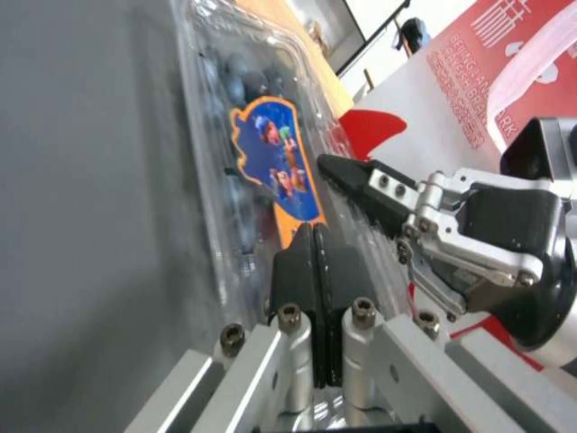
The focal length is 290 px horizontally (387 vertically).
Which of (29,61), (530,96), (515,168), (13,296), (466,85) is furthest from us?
(466,85)

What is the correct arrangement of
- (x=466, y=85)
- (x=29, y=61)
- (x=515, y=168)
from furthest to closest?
1. (x=466, y=85)
2. (x=515, y=168)
3. (x=29, y=61)

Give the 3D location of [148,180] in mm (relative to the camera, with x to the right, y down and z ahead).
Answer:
(-67, -14, 140)

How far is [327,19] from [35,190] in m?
3.23

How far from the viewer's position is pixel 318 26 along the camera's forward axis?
2951 millimetres

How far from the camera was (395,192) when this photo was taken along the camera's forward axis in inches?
6.40

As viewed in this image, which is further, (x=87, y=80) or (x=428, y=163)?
(x=428, y=163)

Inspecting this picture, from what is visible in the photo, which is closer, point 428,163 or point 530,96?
point 530,96

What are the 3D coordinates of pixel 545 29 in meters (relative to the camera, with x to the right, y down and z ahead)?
(0.198, -0.109, 0.221)

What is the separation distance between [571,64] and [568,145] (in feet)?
0.37

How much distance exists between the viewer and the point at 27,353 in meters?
0.08

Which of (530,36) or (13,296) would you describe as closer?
(13,296)

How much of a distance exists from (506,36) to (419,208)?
0.22 m

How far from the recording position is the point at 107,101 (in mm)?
138

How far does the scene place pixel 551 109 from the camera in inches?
9.20

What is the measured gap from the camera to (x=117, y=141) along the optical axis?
5.27 inches

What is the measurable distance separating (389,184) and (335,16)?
3.16 m

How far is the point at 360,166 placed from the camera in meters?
0.18

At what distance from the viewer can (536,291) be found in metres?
0.14

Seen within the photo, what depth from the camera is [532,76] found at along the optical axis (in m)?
0.21

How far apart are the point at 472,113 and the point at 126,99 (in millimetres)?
287

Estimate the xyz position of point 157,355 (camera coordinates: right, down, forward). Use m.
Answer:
(-0.050, 0.039, 0.111)

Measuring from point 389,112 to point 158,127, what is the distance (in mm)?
259
